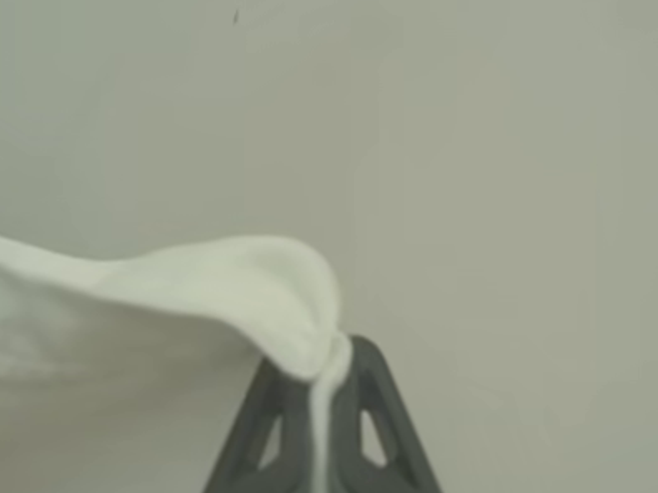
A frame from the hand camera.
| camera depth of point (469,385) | 20.6 inches |
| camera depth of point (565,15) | 19.4 inches |
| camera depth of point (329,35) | 21.7 inches |
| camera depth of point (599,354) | 19.3 inches |
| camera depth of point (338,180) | 21.8 inches |
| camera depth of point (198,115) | 23.4 inches |
